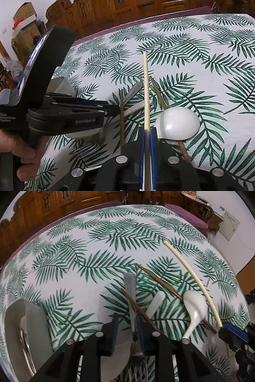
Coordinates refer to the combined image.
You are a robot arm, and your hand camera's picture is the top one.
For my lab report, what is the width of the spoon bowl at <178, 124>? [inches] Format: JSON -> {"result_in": 2.3}
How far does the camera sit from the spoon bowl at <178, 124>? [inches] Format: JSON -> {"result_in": 6.6}
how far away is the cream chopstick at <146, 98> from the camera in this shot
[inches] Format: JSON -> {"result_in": 5.9}
